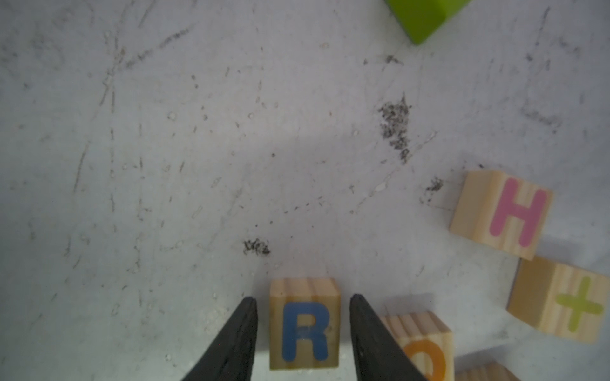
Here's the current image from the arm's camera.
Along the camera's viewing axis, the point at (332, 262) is 0.10m out.
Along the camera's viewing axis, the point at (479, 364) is 0.11m out.
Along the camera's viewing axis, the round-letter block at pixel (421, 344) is 0.09m out.
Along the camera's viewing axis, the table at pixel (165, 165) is 0.10m out.
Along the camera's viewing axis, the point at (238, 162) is 0.10m out.
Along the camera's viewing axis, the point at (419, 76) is 0.10m out.
